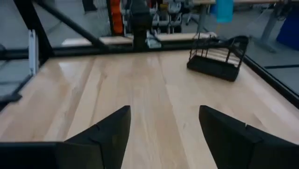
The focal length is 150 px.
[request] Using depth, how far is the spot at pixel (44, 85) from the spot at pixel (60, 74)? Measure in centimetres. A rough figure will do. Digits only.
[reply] 7
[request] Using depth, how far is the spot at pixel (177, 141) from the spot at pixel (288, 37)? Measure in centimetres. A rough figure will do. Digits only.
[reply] 341
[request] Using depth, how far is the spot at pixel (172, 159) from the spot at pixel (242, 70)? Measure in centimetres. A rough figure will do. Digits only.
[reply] 39
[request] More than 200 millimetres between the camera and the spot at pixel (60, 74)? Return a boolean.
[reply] true
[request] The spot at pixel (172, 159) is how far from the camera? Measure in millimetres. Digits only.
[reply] 271
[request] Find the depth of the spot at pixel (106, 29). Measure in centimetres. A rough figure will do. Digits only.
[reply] 266
